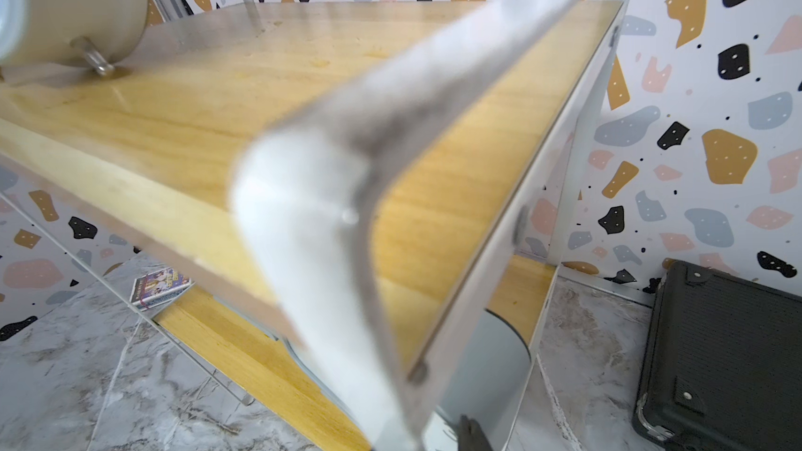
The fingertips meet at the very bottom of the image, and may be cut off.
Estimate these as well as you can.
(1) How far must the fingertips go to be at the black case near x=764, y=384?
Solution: approx 0.367 metres
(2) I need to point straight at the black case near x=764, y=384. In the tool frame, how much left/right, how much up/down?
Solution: 0.304 metres to the right, 0.139 metres down
